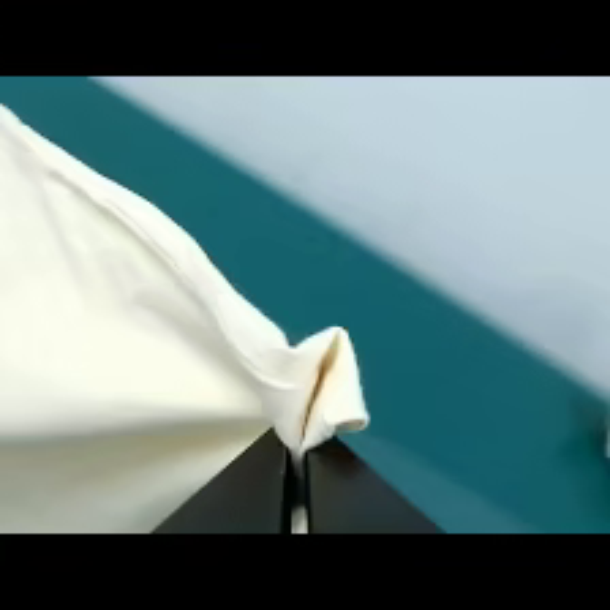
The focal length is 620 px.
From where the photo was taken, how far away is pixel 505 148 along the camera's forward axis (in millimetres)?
629

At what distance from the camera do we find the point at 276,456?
5.54 inches

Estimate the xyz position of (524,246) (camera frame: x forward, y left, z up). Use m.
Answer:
(0.690, -0.286, 0.102)

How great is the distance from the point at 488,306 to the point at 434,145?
0.691 ft

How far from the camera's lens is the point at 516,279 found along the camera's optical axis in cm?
71.8

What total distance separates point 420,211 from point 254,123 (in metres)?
0.207

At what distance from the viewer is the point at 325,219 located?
719 mm

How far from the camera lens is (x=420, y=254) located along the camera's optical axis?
2.392 feet

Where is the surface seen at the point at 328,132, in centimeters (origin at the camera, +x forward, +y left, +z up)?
(66.7, -6.7, 22.1)

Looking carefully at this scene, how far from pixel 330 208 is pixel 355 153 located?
6.8 cm

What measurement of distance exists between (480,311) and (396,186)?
18.6cm

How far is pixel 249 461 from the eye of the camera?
0.450 feet

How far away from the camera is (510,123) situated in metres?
0.613

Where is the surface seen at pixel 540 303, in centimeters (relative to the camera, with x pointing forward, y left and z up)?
(72.9, -32.1, 4.1)

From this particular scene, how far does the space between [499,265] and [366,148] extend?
0.671ft

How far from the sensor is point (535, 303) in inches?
28.77

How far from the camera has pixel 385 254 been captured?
28.76 inches

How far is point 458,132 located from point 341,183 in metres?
0.134
